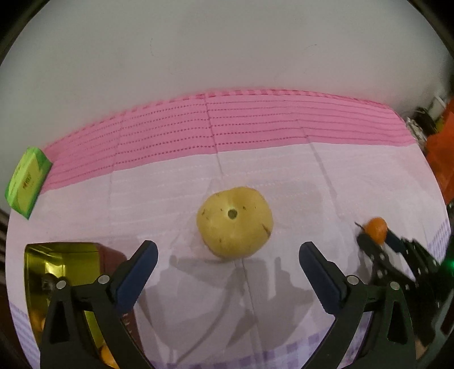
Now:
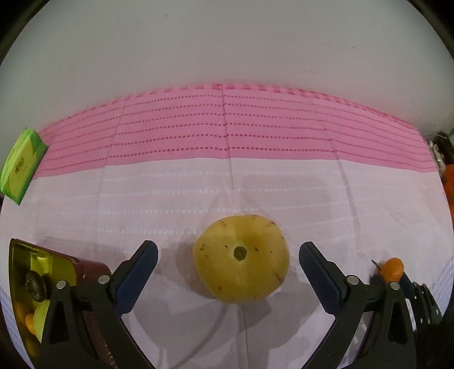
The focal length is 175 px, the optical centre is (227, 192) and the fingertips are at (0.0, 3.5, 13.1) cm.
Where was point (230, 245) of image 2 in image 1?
[225, 209]
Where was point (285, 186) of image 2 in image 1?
[265, 168]
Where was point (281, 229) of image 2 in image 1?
[265, 199]
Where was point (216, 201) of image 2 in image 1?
[210, 185]
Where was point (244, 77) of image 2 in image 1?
[224, 85]
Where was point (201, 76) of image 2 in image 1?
[186, 88]
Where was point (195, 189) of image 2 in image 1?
[192, 179]
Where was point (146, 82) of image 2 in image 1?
[140, 98]
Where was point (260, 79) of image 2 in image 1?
[238, 84]
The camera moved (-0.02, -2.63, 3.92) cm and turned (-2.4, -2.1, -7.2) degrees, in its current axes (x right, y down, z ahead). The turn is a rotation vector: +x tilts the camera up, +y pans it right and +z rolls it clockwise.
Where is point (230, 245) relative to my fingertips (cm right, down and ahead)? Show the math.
In image 1: (225, 209)
Lens distortion: small
Without the rotation = (225, 209) rotated by (2.4, 2.1, 7.2) degrees = (230, 202)
Disparity in y = 202 − 245 = -43 px
Pixels from centre = 202 − 192 = 10 px
Depth = (focal length × move down − pixels from centre × move ahead) ÷ disparity = (175 × (-2.63) − 10 × 3.92) ÷ (-43) = (-460.25 − 39.2) ÷ (-43) = -499.45 ÷ (-43) = 11.6 cm
Right of the camera ≈ 0.2 cm
Down from the camera ≈ 3.7 cm
From the fingertips = (right, down, depth) − fingertips = (0.2, 3.7, 11.6) − (0.0, 3.5, 13.1) = (0.2, 0.2, -1.5) cm
Would closing now pinch that exact spot? yes
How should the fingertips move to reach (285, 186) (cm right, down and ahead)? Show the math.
In image 1: (265, 168)
Lens distortion: small
Without the rotation = (265, 168) rotated by (2.4, 2.1, 7.2) degrees = (275, 166)
Disparity in y = 166 − 186 = -20 px
Pixels from centre = 166 − 192 = -26 px
Depth = (focal length × move down − pixels from centre × move ahead) ÷ disparity = (175 × (-2.63) − (-26) × 3.92) ÷ (-20) = (-460.25 − (-101.92)) ÷ (-20) = -358.33 ÷ (-20) = 17.9 cm
Right of the camera ≈ 6.2 cm
Down from the camera ≈ -0.6 cm
From the fingertips = (right, down, depth) − fingertips = (6.2, -0.6, 17.9) − (0.0, 3.5, 13.1) = (6.2, -4.1, 4.8) cm
Would closing now pinch that exact spot? no
